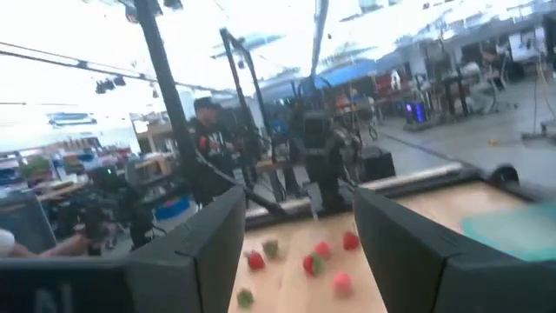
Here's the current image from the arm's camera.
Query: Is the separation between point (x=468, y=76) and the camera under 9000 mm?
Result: Yes
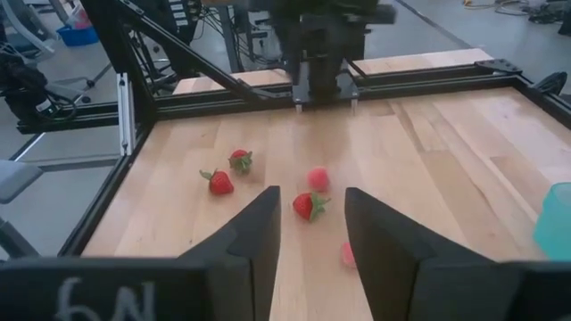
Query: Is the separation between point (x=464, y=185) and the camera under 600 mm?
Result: Yes
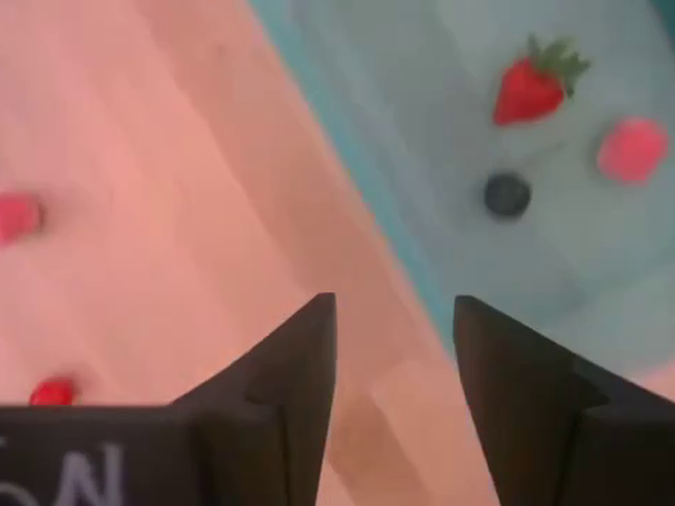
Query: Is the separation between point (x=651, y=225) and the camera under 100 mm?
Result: No
